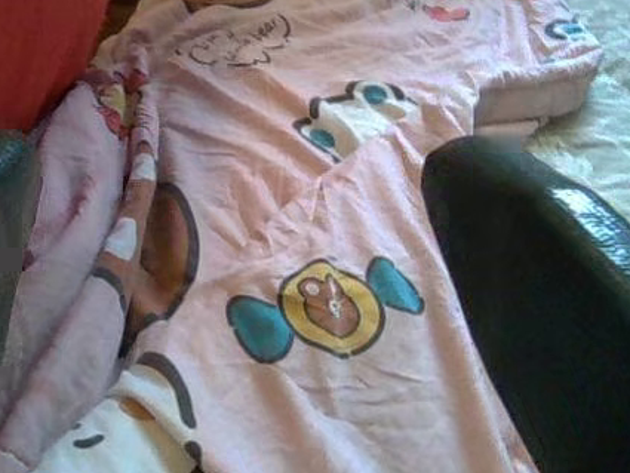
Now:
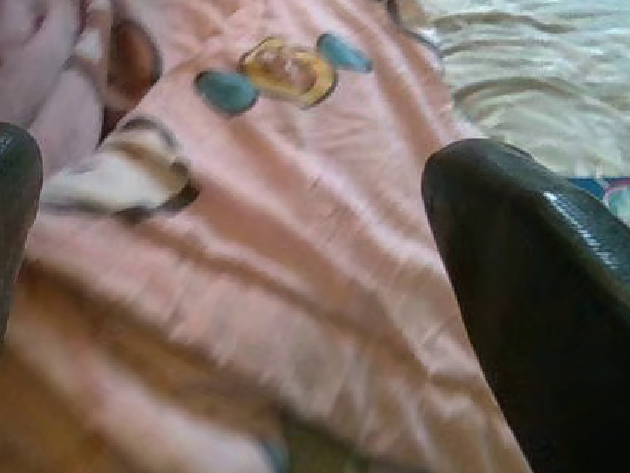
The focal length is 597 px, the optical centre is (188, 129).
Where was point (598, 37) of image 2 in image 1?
out of view
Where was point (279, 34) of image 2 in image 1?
[328, 254]
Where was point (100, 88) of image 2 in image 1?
[126, 293]
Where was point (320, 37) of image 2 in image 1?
[373, 261]
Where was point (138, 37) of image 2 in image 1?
[180, 212]
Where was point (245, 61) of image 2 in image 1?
[285, 290]
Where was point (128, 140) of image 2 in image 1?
[142, 392]
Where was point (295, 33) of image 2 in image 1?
[346, 251]
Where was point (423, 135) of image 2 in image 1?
[471, 416]
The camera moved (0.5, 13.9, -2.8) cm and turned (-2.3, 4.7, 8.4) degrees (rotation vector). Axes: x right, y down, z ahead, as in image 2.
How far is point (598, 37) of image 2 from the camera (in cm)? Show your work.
In image 1: out of view, so can't triangulate
Depth: about 61.3 cm
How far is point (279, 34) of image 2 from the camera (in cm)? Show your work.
In image 1: (328, 254)
Lens distortion: small
With the camera's turn undone = (328, 254) rotated by (2.3, -4.7, -8.4) degrees = (291, 210)
Parallax in y = 210 - 34 = 176 px
Pixels from centre = 210 - 129 = 81 px
Depth = (focal length * move down - pixels from centre * move ahead) / parallax = (597 * 13.9 - 81 * (-2.8)) / 176 = (8298.3 - (-226.8)) / 176 = 8525.1 / 176 = 48.4 cm
